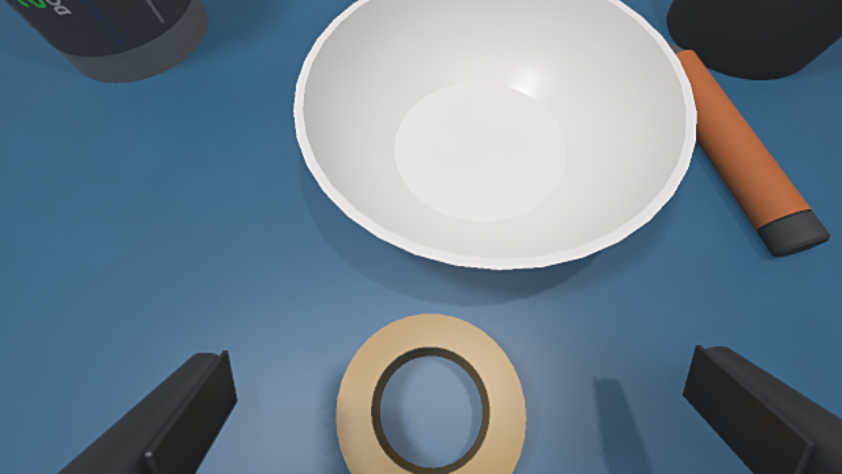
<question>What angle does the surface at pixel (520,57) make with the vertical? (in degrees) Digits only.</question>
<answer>49</answer>
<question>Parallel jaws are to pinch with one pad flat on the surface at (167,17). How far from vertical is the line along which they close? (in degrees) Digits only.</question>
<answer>90</answer>
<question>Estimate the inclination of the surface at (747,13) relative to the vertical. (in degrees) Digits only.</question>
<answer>4</answer>
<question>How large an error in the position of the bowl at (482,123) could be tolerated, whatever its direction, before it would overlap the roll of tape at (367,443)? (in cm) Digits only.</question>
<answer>1.6</answer>
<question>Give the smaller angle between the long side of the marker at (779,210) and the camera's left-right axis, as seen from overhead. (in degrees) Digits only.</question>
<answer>77</answer>
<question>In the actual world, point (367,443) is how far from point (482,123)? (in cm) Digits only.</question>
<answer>12.5</answer>
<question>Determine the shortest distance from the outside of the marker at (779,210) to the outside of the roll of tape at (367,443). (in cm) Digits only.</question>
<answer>10.2</answer>
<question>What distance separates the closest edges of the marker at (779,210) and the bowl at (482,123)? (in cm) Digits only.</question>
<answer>2.8</answer>
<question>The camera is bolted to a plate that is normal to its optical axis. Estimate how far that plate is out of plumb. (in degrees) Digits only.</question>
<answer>65</answer>
